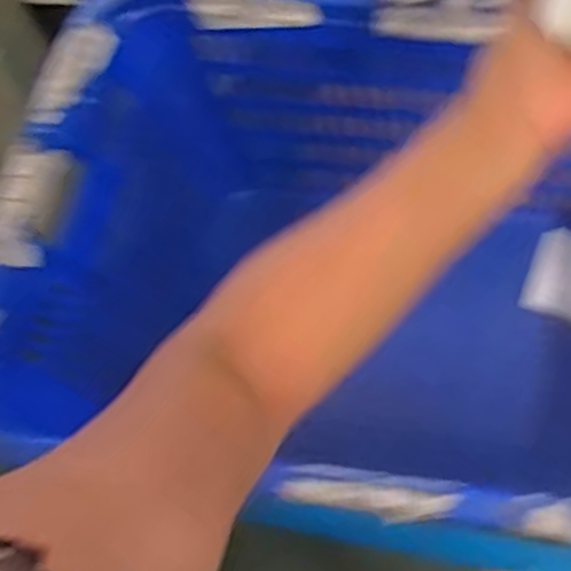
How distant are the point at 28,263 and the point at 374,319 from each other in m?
0.41

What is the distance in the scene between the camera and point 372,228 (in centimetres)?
38.2

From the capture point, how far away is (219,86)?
88.7cm

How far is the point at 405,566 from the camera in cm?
120.3

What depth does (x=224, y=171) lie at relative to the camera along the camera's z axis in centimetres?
94.7

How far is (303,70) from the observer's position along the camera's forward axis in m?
0.85

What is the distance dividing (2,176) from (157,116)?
0.21 m

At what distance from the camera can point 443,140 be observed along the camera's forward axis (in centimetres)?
37.8

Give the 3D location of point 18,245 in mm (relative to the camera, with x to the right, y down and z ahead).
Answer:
(-224, -36, 705)

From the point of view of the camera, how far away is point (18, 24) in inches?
47.14

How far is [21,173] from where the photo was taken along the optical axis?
71.7 cm

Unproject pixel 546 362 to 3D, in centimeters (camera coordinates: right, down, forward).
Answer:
(35.8, 10.5, 93.5)

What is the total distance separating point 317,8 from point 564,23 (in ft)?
1.56

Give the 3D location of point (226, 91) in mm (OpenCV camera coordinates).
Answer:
(-60, -231, 892)

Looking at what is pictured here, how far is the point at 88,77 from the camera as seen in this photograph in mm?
790
